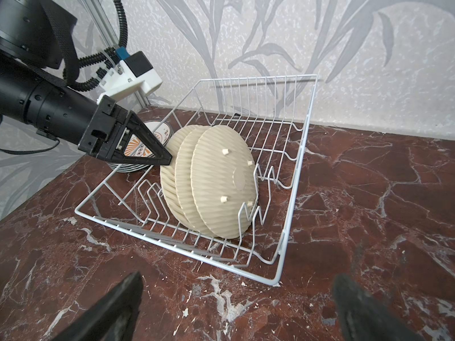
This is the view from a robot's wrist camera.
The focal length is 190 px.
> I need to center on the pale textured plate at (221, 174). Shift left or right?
Left, I think.
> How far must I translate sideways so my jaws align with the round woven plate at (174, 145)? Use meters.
About 0.096 meters left.
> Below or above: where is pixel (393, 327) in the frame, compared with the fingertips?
Pixel (393, 327) appears below the fingertips in the frame.
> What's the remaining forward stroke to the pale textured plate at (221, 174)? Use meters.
Still 0.200 meters.
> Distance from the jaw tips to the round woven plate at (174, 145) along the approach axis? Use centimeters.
The round woven plate at (174, 145) is 21.7 centimeters ahead.
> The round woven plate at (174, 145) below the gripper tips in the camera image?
No.
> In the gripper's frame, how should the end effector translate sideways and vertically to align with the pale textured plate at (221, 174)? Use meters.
The sideways and vertical offset from the gripper's axis to the pale textured plate at (221, 174) is 0.023 meters left and 0.048 meters down.
